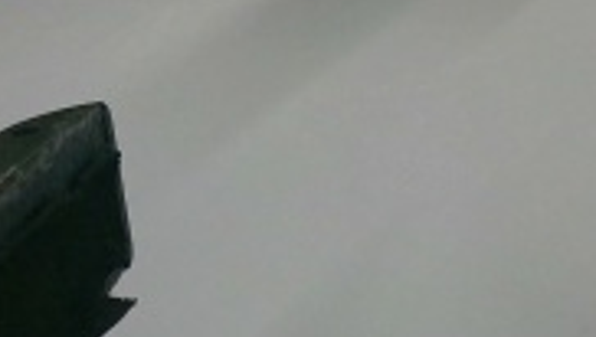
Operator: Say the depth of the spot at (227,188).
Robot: 0.224 meters or so.
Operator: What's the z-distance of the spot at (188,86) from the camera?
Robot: The depth is 0.276 meters.
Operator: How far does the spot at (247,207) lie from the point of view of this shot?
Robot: The camera is 0.214 meters from the spot at (247,207).
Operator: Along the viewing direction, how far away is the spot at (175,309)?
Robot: 0.195 meters from the camera.
